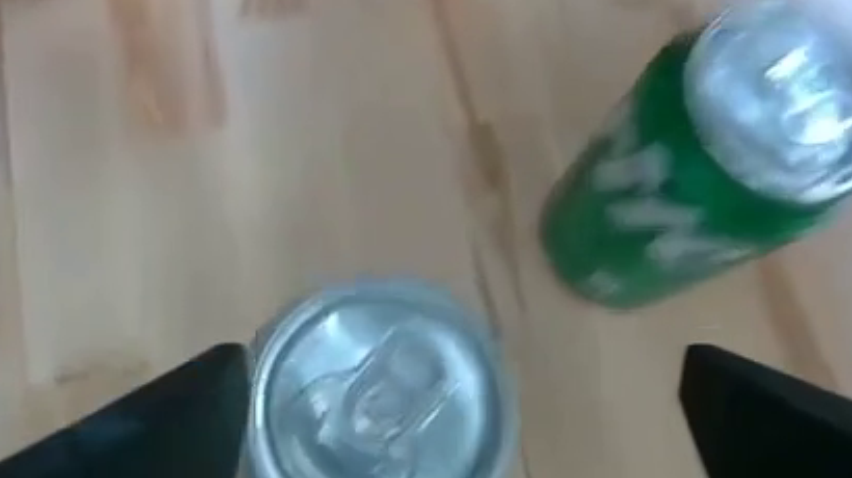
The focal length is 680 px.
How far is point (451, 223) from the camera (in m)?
0.281
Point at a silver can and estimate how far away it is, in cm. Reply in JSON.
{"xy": [383, 427], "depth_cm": 14.0}
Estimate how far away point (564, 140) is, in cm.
29.6
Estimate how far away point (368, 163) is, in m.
0.284
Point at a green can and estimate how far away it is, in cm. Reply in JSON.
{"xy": [728, 156], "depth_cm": 16.4}
